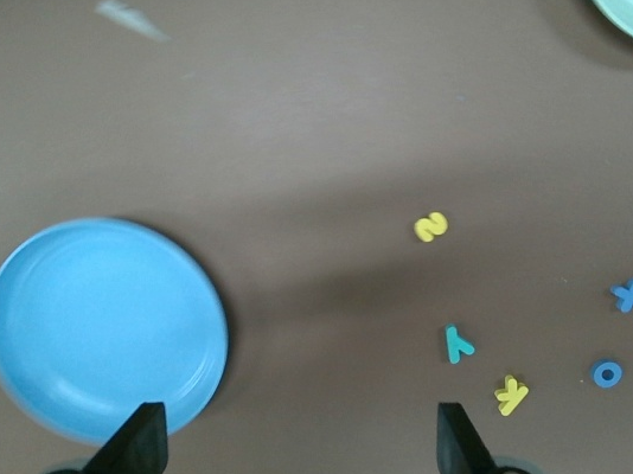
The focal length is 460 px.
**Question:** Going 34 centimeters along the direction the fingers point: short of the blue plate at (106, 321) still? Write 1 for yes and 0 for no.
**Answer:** 0

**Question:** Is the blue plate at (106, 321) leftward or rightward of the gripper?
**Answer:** Left.

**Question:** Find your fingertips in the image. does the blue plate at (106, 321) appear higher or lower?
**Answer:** Higher.

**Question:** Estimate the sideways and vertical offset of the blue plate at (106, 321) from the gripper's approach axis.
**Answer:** Left: 18.4 centimeters, down: 2.9 centimeters.

